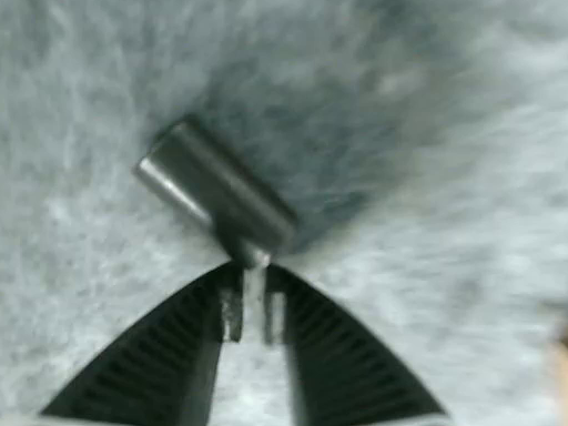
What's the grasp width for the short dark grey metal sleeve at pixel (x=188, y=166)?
17 millimetres.
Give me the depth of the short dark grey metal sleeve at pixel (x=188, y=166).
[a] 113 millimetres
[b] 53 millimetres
a
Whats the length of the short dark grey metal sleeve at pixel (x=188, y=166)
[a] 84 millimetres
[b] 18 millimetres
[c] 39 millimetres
c
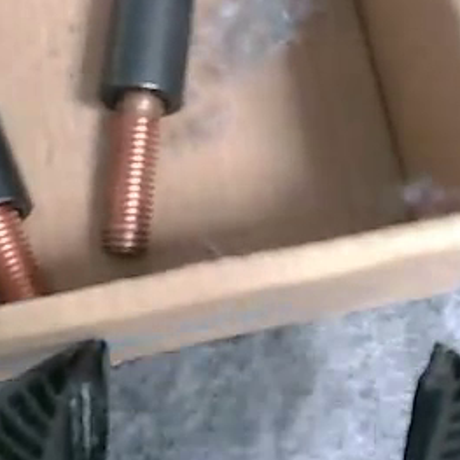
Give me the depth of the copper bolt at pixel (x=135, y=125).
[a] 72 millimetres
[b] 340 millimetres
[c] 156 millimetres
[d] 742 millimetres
c
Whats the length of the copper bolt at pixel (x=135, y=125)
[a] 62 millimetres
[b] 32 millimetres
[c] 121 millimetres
b
